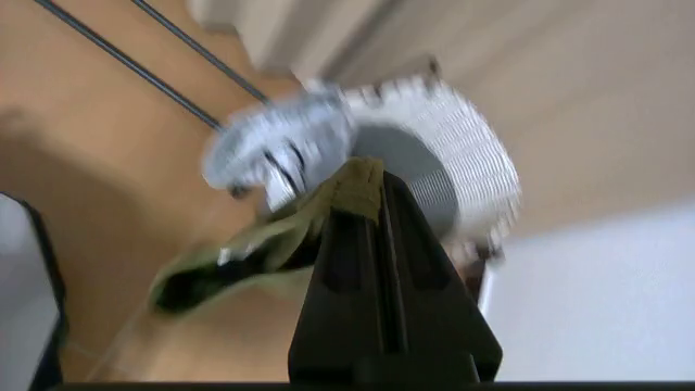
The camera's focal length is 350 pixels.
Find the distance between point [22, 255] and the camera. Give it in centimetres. 47
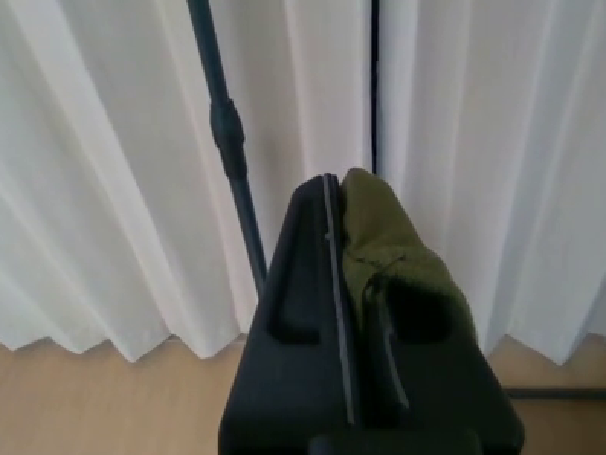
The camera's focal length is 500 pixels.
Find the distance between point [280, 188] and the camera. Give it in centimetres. 86
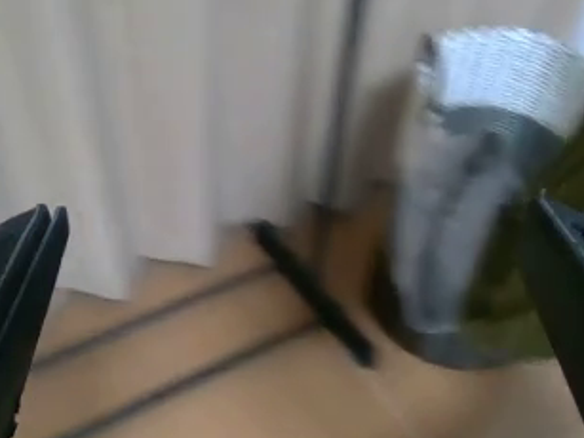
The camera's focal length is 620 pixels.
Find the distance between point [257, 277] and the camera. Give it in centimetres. 127
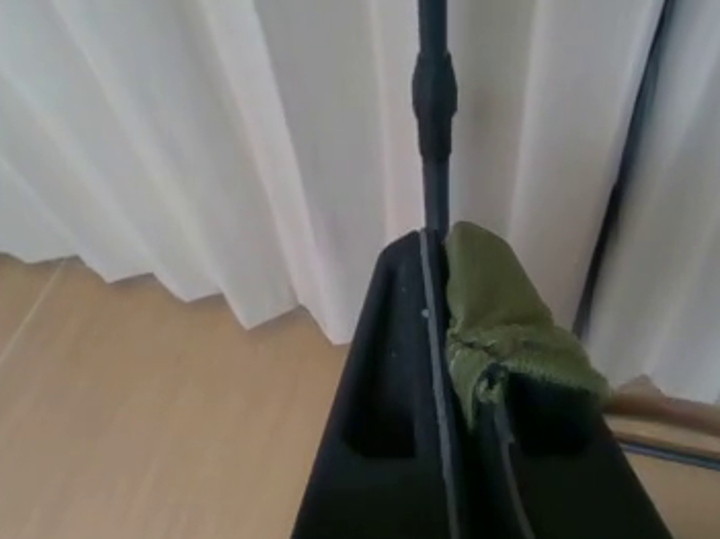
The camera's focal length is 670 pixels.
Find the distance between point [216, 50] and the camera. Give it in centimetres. 82
